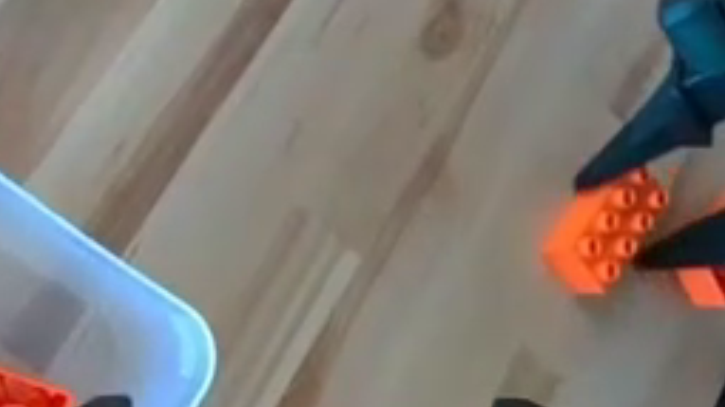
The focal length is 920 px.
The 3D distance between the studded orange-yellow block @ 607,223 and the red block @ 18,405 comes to 29.0 centimetres.
